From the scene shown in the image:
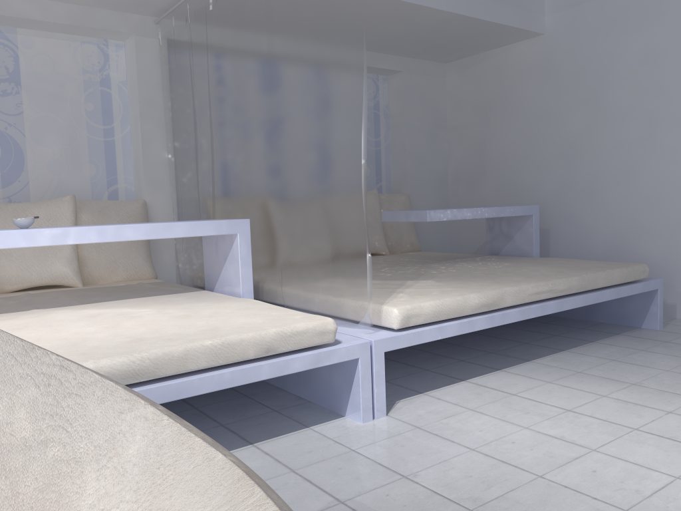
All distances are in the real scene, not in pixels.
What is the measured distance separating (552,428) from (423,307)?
2.08 ft

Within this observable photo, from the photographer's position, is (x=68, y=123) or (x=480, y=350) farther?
(x=68, y=123)

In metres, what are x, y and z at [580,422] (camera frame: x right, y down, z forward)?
(0.85, 0.59, 2.09)

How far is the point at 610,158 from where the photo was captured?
159 inches

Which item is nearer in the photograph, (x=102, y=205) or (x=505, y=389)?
(x=505, y=389)

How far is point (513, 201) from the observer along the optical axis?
4.70 meters

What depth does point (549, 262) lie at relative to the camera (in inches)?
140

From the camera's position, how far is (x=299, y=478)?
5.70 ft

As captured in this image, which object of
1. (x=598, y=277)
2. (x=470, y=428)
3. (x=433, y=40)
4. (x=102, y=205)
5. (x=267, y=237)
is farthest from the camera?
(x=433, y=40)

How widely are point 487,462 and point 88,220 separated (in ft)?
8.46

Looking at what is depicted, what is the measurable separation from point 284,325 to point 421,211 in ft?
5.49

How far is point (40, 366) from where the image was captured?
0.84 m

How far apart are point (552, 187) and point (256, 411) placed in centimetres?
304

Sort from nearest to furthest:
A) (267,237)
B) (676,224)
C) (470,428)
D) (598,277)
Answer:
1. (470,428)
2. (267,237)
3. (598,277)
4. (676,224)

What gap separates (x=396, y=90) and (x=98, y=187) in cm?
255

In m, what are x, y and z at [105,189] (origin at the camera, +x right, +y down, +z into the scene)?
(-1.48, -0.42, 3.71)

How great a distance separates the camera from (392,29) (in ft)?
13.4

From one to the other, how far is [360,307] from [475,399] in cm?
60

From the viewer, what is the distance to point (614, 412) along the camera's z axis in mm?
2163

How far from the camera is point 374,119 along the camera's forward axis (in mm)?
4967

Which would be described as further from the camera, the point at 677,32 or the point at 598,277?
the point at 677,32

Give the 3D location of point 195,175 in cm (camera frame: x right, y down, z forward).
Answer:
(-81, -45, 332)

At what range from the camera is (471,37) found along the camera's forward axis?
4369mm
